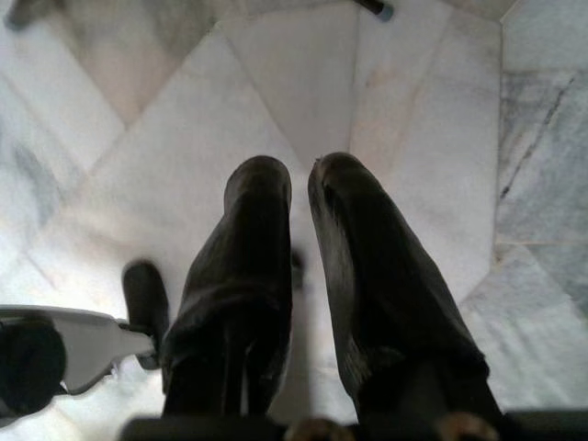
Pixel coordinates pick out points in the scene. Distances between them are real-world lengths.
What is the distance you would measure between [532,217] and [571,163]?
0.112 m

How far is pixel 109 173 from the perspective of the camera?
0.644 m

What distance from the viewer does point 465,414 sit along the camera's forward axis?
0.233 feet

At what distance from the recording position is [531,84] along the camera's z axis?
0.621 metres

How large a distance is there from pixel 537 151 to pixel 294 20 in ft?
1.547

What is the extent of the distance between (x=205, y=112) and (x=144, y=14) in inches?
7.80

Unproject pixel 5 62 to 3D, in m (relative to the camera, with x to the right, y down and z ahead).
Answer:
(-0.507, -0.268, 0.644)

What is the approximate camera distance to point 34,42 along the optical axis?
63.9 cm

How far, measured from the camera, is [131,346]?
0.534 meters

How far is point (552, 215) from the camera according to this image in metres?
0.629

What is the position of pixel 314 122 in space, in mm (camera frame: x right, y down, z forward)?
(35, -157, 626)

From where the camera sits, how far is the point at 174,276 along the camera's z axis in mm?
647

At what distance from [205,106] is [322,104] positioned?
0.200 metres

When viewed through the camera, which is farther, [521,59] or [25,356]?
[521,59]

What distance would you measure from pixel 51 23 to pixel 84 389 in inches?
23.72

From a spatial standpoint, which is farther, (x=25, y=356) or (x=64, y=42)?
(x=64, y=42)

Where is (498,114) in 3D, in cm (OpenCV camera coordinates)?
(35.0, -17.2, 62.5)

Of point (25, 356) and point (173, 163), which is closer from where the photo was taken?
point (25, 356)

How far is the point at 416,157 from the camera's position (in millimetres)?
629

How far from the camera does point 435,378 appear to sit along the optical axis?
86 millimetres

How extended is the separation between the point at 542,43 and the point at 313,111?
40.3 centimetres
